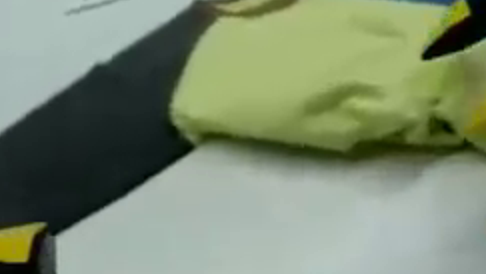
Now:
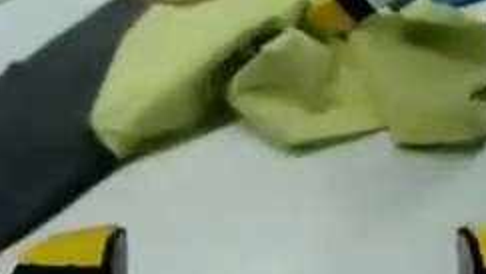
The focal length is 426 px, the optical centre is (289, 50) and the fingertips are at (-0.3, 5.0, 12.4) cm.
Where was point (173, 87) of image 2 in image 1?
[247, 89]
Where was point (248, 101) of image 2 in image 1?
[311, 102]
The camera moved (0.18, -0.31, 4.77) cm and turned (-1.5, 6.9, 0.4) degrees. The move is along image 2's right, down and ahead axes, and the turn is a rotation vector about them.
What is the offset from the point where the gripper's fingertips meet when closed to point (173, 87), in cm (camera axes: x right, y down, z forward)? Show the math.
Same point in image 1: (247, 89)
Lens distortion: too large to triangulate
Depth by eye ≈ 24.0 cm
Right of the camera ≈ -6.8 cm
Down from the camera ≈ 2.1 cm
Offset = (right, down, depth) − fingertips = (-6.8, 2.1, 24.0) − (-0.3, 5.0, 12.4) = (-6.5, -2.9, 11.6) cm
If I closed now, would that point be between the fingertips? no
